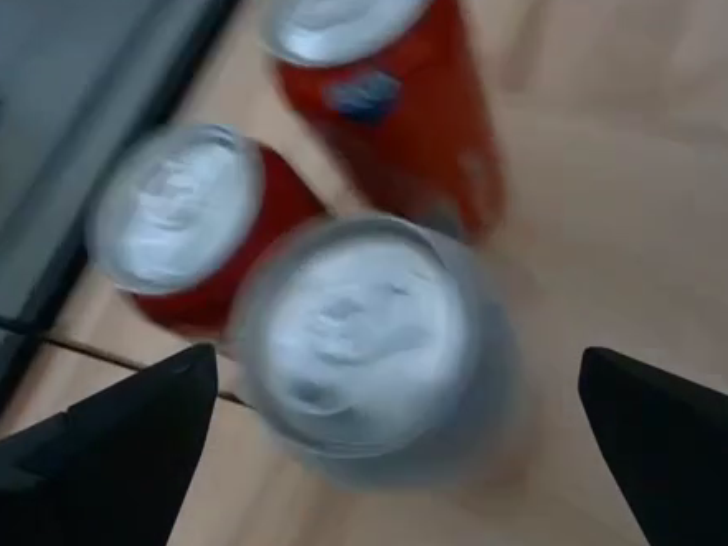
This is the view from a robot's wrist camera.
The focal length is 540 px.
nearer the camera? the point at 568,317 or the pink can located at 368,350
Return JSON.
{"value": "pink can located at 368,350"}
I need to know: is the point at 324,500 over 17 cm from the camera? Return JSON.
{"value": true}
Measure how far the point at 568,317 and the pink can located at 368,350 are from each other. [centimetres] Return JSON.
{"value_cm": 14}
Nearer to camera: the point at 203,497, or the point at 415,111? Return JSON.
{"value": "point at 415,111"}
Does the camera see the point at 530,86 from a shorter distance than the point at 271,302? Return JSON.
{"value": false}
What is the distance between the camera and the point at 85,9? [centimetres] Return JSON.
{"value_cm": 222}
Measure the point at 271,302 to the point at 203,497, straight line. [centimetres] Return JSON.
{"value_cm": 22}
How far is the point at 415,111 located from the point at 530,86? [centimetres] Return JSON.
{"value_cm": 18}
